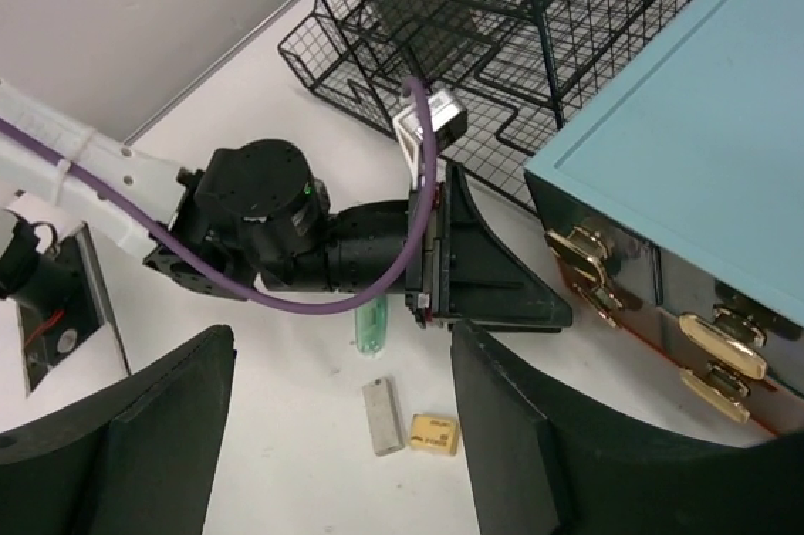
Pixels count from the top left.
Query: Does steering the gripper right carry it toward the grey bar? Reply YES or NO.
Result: YES
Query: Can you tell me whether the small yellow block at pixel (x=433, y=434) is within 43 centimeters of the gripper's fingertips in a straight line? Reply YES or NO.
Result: YES
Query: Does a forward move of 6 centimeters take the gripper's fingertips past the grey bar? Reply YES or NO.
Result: NO
